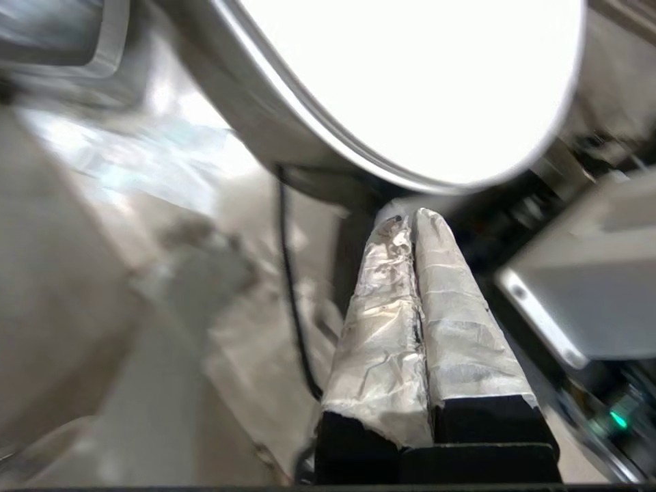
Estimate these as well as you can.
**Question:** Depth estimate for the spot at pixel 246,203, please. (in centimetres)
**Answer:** It's about 86.7 centimetres away.

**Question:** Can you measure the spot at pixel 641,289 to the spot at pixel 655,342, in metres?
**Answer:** About 0.053 metres apart.

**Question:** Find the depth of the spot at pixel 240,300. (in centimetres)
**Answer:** I'd estimate 88.9 centimetres.

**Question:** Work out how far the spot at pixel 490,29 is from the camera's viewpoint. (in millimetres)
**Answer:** Maybe 451 millimetres.

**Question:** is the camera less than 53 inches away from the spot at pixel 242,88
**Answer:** Yes

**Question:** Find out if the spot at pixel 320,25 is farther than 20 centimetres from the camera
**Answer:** Yes

